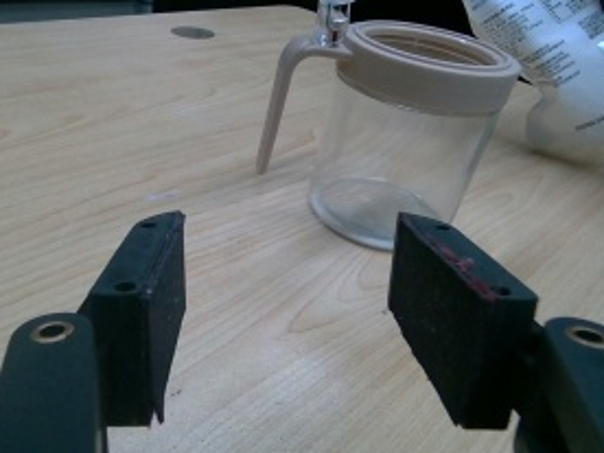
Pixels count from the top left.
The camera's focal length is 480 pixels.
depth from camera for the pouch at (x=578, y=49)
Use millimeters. Maybe 334 millimeters.
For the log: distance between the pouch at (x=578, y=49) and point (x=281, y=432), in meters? Roughly 0.318 meters in a straight line.
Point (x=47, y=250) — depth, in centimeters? Roughly 19.9 centimeters from the viewpoint.
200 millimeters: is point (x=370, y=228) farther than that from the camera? Yes.
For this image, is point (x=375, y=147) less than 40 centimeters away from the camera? Yes.
